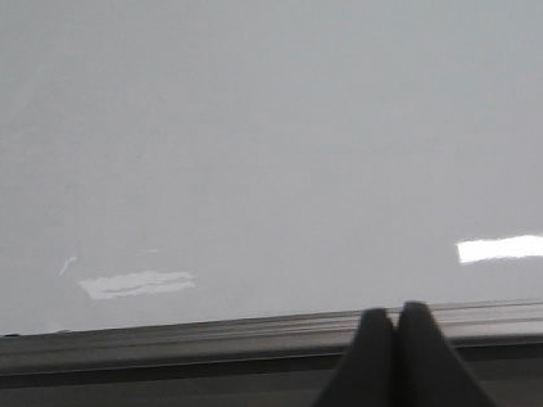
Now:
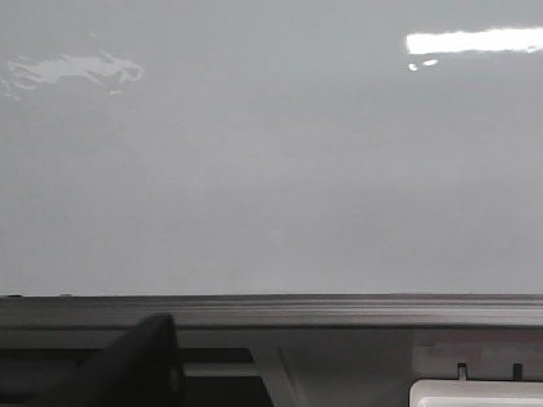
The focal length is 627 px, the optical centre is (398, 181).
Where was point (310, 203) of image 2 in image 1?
[319, 210]
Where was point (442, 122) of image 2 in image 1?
[450, 117]
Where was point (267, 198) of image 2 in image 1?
[277, 208]
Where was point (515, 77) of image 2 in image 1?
[520, 67]
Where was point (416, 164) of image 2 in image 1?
[427, 161]
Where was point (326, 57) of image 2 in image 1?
[337, 65]
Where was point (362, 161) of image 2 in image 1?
[372, 162]
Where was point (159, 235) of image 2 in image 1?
[166, 256]
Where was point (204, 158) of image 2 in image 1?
[218, 172]
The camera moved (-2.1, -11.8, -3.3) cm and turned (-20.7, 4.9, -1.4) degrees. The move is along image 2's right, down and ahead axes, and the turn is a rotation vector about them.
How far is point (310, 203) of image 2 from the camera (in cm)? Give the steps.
Same point in image 1: (319, 210)
Lens distortion: small
Without the rotation = (319, 210) rotated by (20.7, -4.9, 1.4) degrees = (260, -28)
Shift in y = -28 − 203 = -231 px
Pixels from centre = -28 − 181 = -209 px
Depth = (focal length × move down − pixels from centre × move ahead) / shift = (627 × (-11.8) − (-209) × (-3.3)) / (-231) = (-7398.6 − 689.7) / (-231) = -8088.3 / (-231) = 35.0 cm
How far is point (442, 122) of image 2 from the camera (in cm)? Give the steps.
Same point in image 1: (450, 117)
Lens distortion: small
Without the rotation = (450, 117) rotated by (20.7, -4.9, 1.4) degrees = (403, -131)
Shift in y = -131 − 122 = -253 px
Pixels from centre = -131 − 181 = -312 px
Depth = (focal length × move down − pixels from centre × move ahead) / shift = (627 × (-11.8) − (-312) × (-3.3)) / (-253) = (-7398.6 − 1029.6) / (-253) = -8428.2 / (-253) = 33.3 cm
